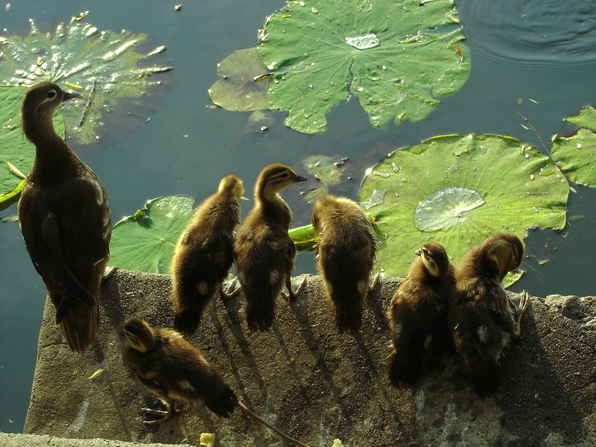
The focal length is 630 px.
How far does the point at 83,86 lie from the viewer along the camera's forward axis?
655cm

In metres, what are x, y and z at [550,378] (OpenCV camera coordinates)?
(1.45, 0.89, 3.64)

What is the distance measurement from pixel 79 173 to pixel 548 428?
3.43 meters

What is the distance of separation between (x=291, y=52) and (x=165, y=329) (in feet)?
11.7

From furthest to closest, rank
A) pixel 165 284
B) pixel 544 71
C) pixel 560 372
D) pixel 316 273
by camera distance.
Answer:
pixel 544 71 > pixel 316 273 > pixel 165 284 > pixel 560 372

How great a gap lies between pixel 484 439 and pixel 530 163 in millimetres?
2622

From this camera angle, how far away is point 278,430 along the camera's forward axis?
3.65 metres

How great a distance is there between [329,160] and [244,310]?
2006mm

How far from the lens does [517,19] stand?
6.67m

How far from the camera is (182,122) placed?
6309mm

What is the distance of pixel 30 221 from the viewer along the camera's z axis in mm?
4160

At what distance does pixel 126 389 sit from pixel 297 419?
1.13 metres

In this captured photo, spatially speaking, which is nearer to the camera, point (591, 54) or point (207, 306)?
point (207, 306)

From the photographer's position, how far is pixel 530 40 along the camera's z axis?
6516mm

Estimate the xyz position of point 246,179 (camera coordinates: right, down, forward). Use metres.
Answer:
(-0.46, -0.40, 5.77)

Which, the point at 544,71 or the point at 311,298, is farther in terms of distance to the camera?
the point at 544,71

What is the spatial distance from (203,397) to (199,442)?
36 centimetres

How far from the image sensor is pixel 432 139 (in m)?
5.51

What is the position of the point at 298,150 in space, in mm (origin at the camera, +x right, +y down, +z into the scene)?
(3, -675, 5883)

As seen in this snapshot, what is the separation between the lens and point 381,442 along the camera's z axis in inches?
141

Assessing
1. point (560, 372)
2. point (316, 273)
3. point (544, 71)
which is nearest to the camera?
point (560, 372)

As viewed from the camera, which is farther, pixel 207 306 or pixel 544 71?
pixel 544 71

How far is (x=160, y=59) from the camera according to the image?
6.84 m
